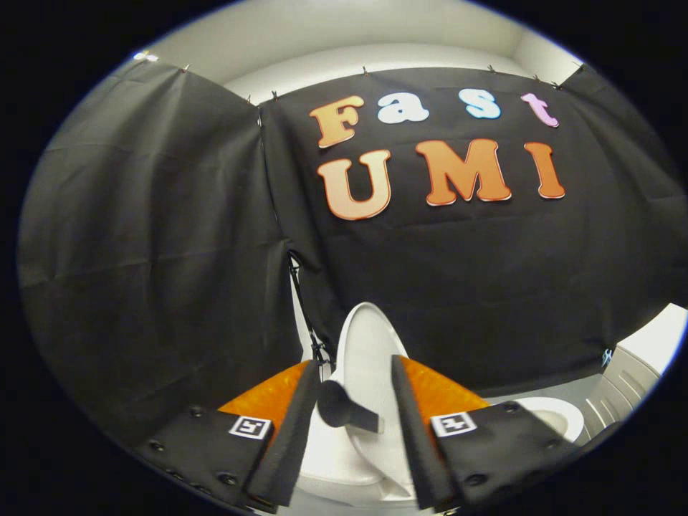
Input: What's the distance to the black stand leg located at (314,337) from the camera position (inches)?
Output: about 47.6 in
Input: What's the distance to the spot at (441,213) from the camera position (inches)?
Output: about 33.7 in
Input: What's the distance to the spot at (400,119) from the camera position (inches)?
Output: about 33.6 in
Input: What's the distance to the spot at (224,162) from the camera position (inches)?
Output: about 33.0 in
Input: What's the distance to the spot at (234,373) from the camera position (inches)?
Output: about 27.6 in
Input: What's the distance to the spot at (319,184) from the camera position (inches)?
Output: about 40.3 in
